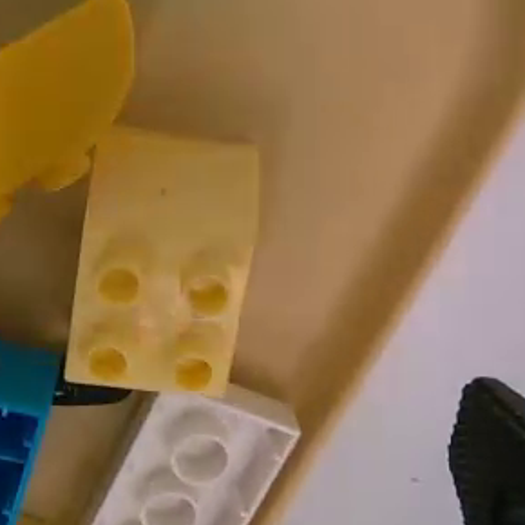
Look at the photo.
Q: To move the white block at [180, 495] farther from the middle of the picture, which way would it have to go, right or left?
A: Left.
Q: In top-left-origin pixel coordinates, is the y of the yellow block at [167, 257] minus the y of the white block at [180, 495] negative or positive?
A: Negative.
